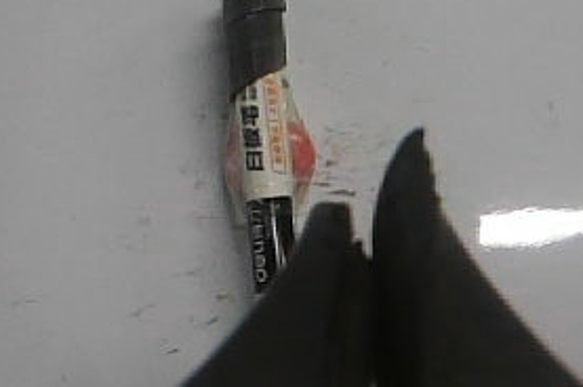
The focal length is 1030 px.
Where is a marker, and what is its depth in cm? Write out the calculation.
Pixel: (268, 148)
Opposite edges: (228, 121), (300, 119)
Size in pixels = sqrt((300 - 228)**2 + (121 - 119)**2) = 72 px
True size ~ 2.3 cm
Depth = focal length * true size / size in pixels = 1030 * 2.3 / 72 = 32.9 cm
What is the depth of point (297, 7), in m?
0.359
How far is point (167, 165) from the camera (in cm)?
34.8
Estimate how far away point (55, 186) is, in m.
0.347
